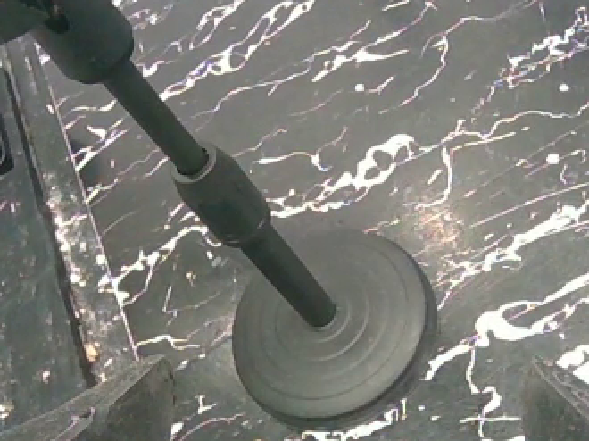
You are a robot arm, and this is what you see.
Could you estimate how far the round-base stand at [323, 377] is from the fingertips of the gripper?
a) 26 millimeters
b) 197 millimeters
c) 100 millimeters
d) 51 millimeters
b
